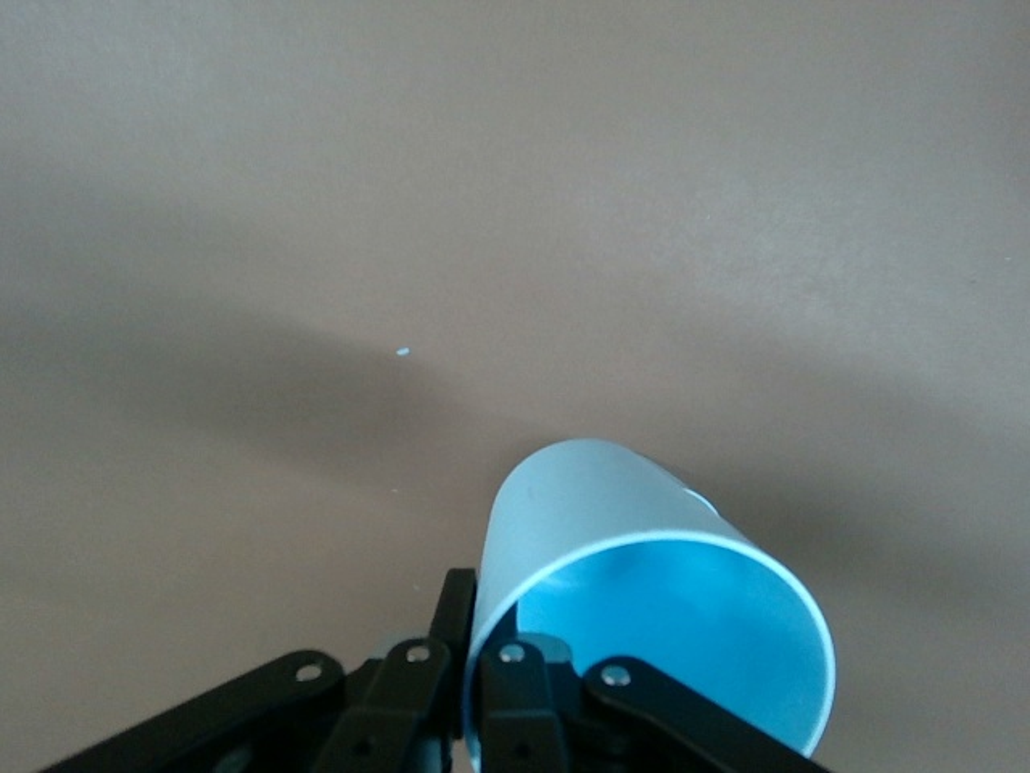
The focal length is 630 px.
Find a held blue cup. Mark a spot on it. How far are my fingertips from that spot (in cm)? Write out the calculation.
Where the fingertips would meet: at (480, 629), depth ≈ 16.4 cm
Held blue cup: at (642, 628), depth ≈ 18.5 cm
Ahead = object depth − fingertip depth = 18.5 − 16.4 = 2.1 cm
Right of the fingertips ≈ 4.7 cm
Down from the fingertips ≈ 0.8 cm
Total distance = √(ahead² + right² + down²) = √(2.1² + 4.7² + 0.8²) = 5.2 cm
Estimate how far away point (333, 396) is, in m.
0.375
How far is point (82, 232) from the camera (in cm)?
34.3
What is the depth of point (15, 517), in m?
0.380
